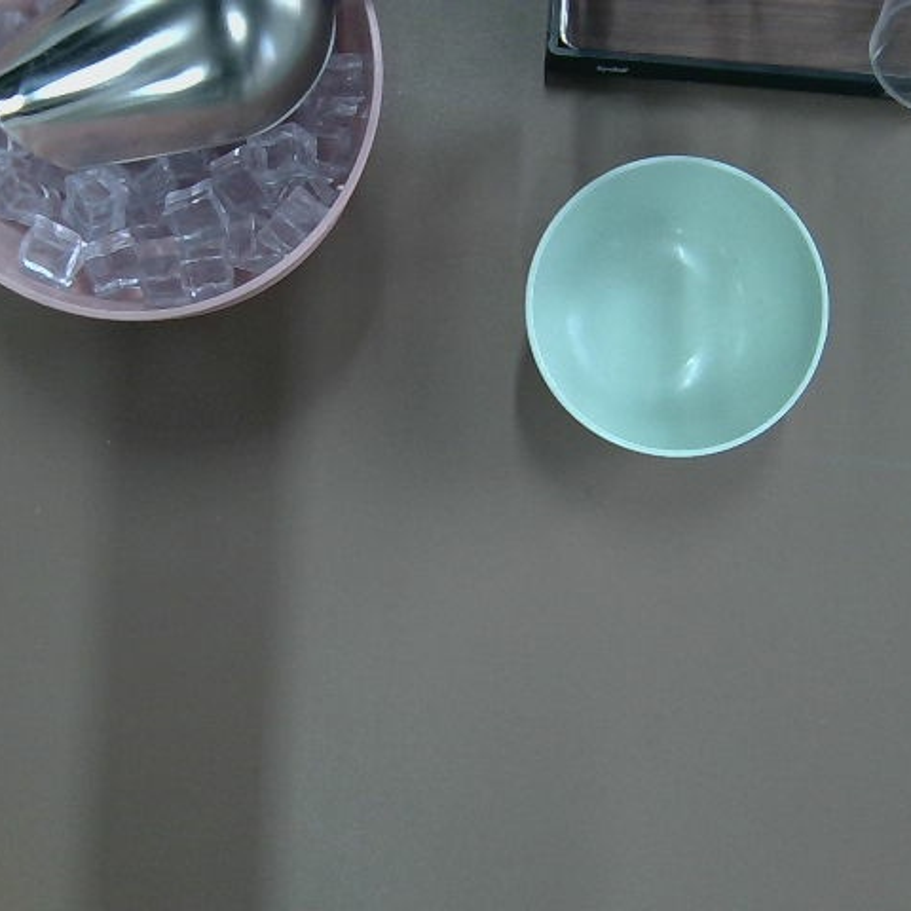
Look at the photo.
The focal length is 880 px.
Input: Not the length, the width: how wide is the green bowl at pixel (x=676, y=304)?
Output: 13.5 cm
